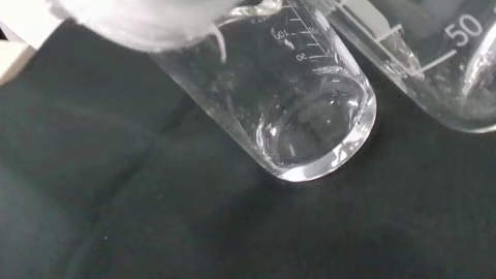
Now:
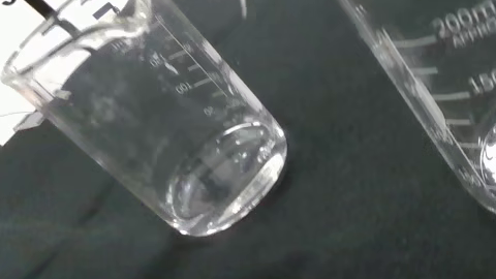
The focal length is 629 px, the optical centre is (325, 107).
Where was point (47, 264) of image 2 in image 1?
[135, 167]
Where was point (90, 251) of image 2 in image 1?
[178, 165]
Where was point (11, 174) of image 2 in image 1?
[85, 54]
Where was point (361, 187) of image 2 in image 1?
[453, 172]
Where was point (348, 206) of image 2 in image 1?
[439, 189]
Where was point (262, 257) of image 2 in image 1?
[352, 220]
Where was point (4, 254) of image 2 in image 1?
[89, 144]
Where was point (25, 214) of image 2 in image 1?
[105, 105]
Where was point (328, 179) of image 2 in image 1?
[418, 153]
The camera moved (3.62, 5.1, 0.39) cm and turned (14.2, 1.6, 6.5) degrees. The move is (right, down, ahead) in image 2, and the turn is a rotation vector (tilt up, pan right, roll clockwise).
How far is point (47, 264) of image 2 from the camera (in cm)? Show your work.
Same point in image 1: (135, 167)
Lens distortion: small
With the camera's turn undone = (135, 167) rotated by (-14.2, -1.6, -6.5) degrees = (121, 357)
Shift in y = 357 − 264 = 93 px
Pixels from centre = 357 − 107 = 250 px
Depth = (focal length × move down − pixels from centre × move ahead) ÷ shift = (629 × 5.1 − 250 × 0.39) ÷ 93 = (3207.9 − 97.5) ÷ 93 = 3110.4 ÷ 93 = 33.4 cm
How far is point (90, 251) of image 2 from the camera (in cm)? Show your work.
Same point in image 1: (178, 165)
Lens distortion: small
With the camera's turn undone = (178, 165) rotated by (-14.2, -1.6, -6.5) degrees = (167, 349)
Shift in y = 349 − 251 = 98 px
Pixels from centre = 349 − 107 = 242 px
Depth = (focal length × move down − pixels from centre × move ahead) ÷ shift = (629 × 5.1 − 242 × 0.39) ÷ 98 = (3207.9 − 94.38) ÷ 98 = 3113.52 ÷ 98 = 31.8 cm
